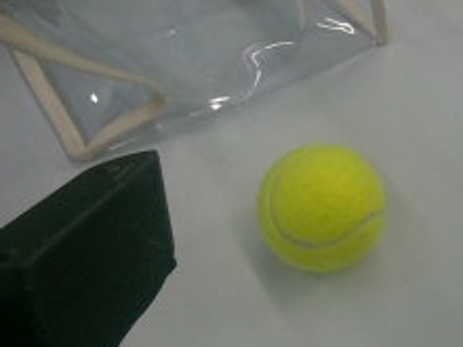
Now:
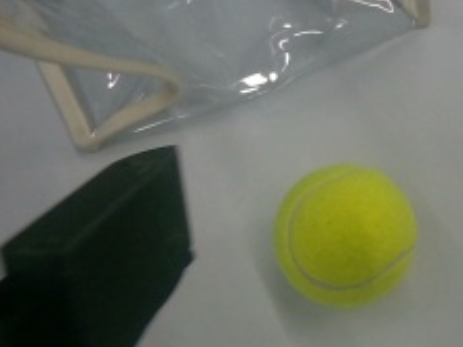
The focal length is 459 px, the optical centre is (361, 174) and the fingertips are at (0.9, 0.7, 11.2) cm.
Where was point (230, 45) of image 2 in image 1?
[210, 65]
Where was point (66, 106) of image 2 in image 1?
[60, 123]
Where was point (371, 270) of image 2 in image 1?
[345, 226]
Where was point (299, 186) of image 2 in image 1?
[278, 163]
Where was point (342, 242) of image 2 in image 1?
[318, 201]
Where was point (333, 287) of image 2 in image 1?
[311, 244]
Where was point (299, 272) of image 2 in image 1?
[281, 234]
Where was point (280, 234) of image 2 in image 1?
[262, 204]
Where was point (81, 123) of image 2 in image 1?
[74, 136]
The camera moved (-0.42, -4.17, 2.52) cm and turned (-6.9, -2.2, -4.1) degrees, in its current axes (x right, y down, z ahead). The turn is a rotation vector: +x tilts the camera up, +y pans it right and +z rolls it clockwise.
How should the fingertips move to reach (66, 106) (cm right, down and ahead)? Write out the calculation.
Match in image 1: (60, 123)
Lens distortion: small
With the camera's turn undone = (60, 123) rotated by (6.9, 2.2, 4.1) degrees = (84, 47)
Disparity in y = 47 − 106 = -59 px
Pixels from centre = 47 − 174 = -127 px
Depth = (focal length × move down − pixels from centre × move ahead) ÷ disparity = (459 × (-4.17) − (-127) × 2.52) ÷ (-59) = (-1914.03 − (-320.04)) ÷ (-59) = -1593.99 ÷ (-59) = 27.0 cm
Right of the camera ≈ -17.6 cm
Down from the camera ≈ -4.0 cm
From the fingertips = (right, down, depth) − fingertips = (-17.6, -4.0, 27.0) − (0.9, 0.7, 11.2) = (-18.5, -4.7, 15.8) cm
Between the fingers? no
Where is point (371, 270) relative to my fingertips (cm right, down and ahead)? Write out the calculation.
Match in image 1: (345, 226)
Lens distortion: small
With the camera's turn undone = (345, 226) rotated by (6.9, 2.2, 4.1) degrees = (361, 170)
Disparity in y = 170 − 270 = -100 px
Pixels from centre = 170 − 174 = -4 px
Depth = (focal length × move down − pixels from centre × move ahead) ÷ disparity = (459 × (-4.17) − (-4) × 2.52) ÷ (-100) = (-1914.03 − (-10.08)) ÷ (-100) = -1903.95 ÷ (-100) = 19.0 cm
Right of the camera = (x − centre x) × depth ÷ focal length = (371 − 361) × 19.0 ÷ 459 = 0.4 cm
Down from the camera = (y − centre y) × depth ÷ focal length = (270 − 174) × 19.0 ÷ 459 = 4.0 cm
From the fingertips = (right, down, depth) − fingertips = (0.4, 4.0, 19.0) − (0.9, 0.7, 11.2) = (-0.5, 3.3, 7.8) cm
Between the fingers? no
